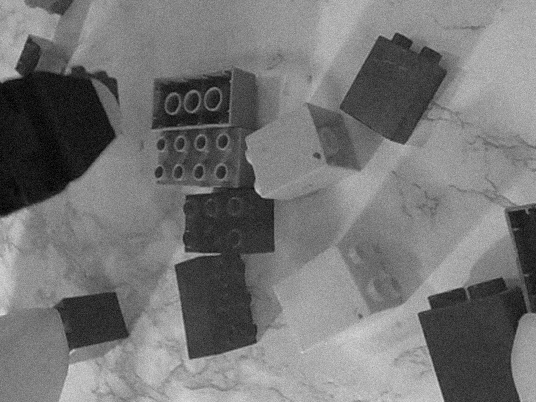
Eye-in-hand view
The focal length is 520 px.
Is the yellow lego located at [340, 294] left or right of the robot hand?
right
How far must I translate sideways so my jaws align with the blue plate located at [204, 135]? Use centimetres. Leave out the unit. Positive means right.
-4.7
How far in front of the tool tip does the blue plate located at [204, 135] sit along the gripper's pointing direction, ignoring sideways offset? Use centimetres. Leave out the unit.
18.5
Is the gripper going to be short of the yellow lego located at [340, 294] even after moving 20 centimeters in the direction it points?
nope
